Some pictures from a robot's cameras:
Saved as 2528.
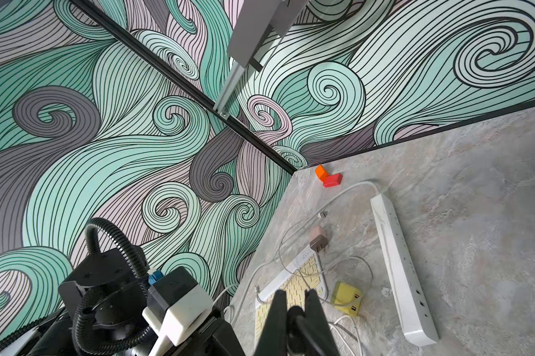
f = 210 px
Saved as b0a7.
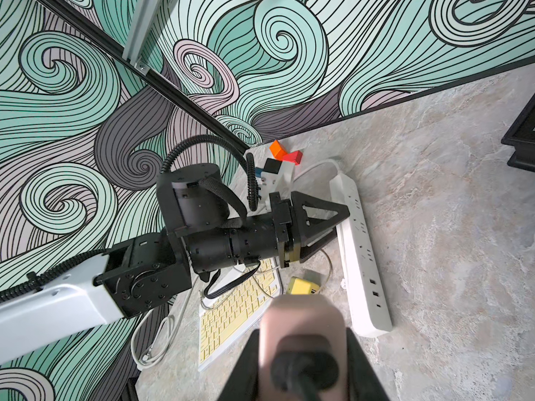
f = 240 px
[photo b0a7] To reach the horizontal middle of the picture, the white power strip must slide left.
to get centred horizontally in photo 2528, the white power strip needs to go left.
